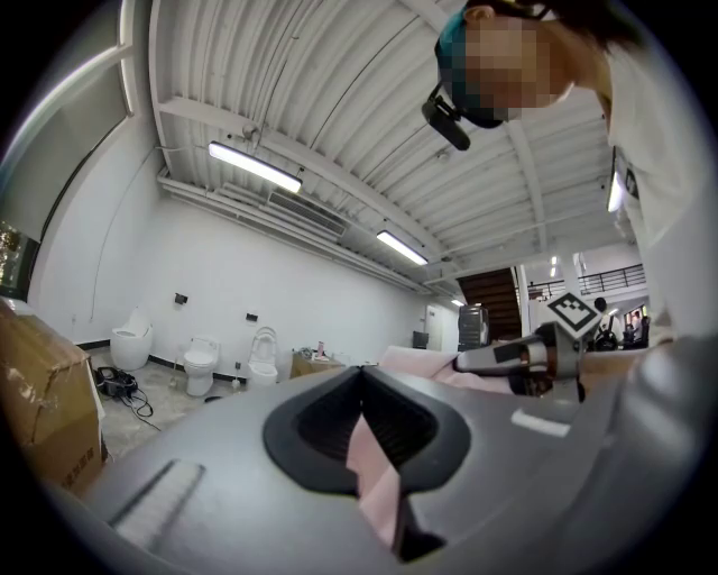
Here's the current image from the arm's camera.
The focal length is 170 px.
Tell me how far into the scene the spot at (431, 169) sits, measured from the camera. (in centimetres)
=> 157.2 centimetres
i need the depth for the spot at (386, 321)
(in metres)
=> 3.984 metres
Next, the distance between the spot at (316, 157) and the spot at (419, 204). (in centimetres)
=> 143.1 centimetres
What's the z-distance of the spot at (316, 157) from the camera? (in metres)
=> 1.545 metres
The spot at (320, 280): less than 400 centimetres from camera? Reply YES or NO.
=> YES
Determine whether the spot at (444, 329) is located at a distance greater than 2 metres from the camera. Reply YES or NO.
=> YES
